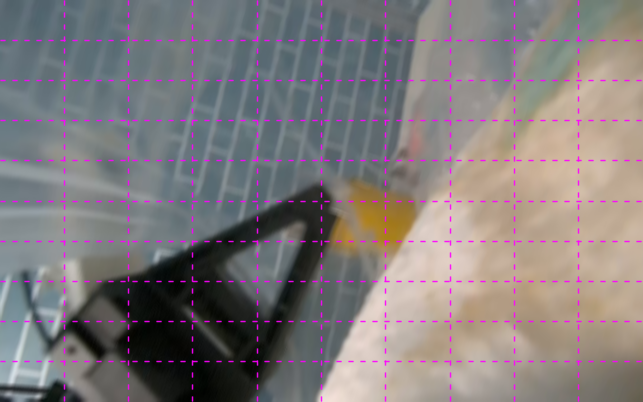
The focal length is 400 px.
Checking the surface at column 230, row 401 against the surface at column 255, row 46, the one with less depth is the surface at column 230, row 401.
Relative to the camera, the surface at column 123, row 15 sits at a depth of 735 millimetres.
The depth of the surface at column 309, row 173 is 758 millimetres.
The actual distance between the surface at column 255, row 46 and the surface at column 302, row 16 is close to 109 millimetres.
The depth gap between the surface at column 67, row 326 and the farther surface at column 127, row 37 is 584 millimetres.
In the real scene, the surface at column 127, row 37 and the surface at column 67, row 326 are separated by 704 millimetres, point to point.
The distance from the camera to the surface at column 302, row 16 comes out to 793 millimetres.
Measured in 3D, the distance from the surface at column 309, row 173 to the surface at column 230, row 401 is 617 millimetres.
